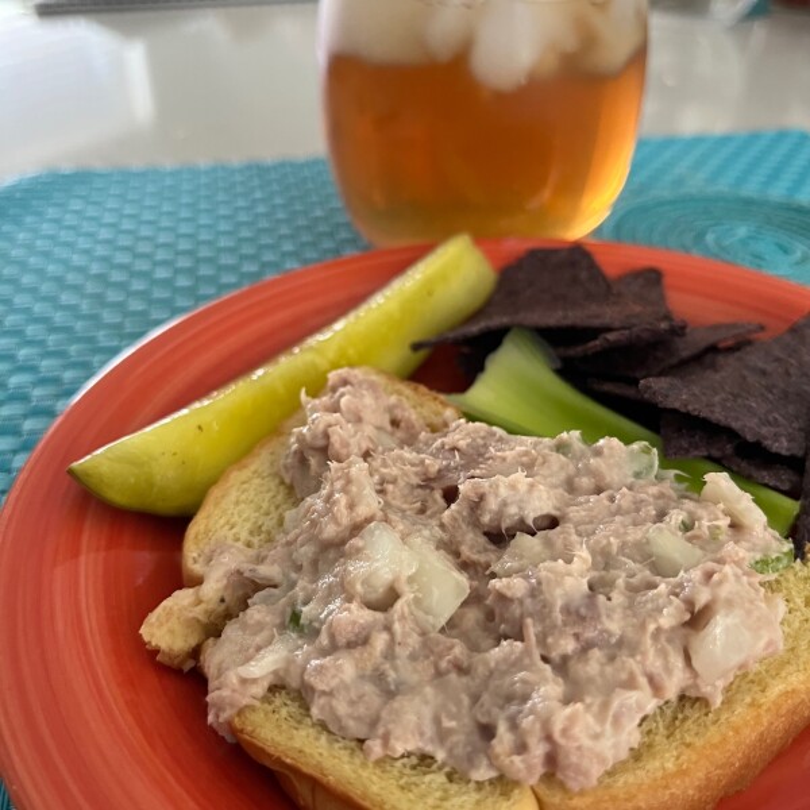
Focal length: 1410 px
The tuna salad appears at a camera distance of 23.3 centimetres.
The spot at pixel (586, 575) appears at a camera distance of 22.9 centimetres.
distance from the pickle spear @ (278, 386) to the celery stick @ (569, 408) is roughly 6.1 centimetres
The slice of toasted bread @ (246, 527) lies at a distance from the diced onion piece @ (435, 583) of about 4.5 centimetres.
